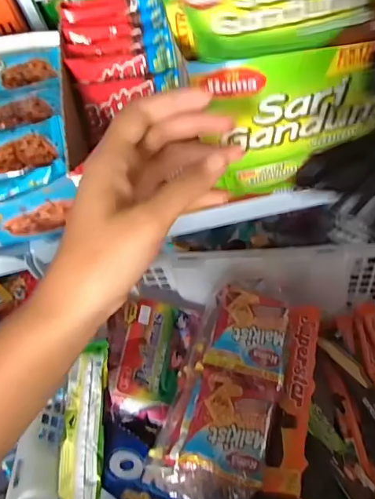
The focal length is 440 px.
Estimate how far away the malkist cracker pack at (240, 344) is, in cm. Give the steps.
Edges: (202, 353), (283, 376)
Physical size: about 9.3 cm
Size in the image = sqrt((283 - 202)^2 + (376 - 353)^2) = 84 px
Depth = focal length * physical size / size in the image = 440 * 9.3 / 84 = 48.7 cm
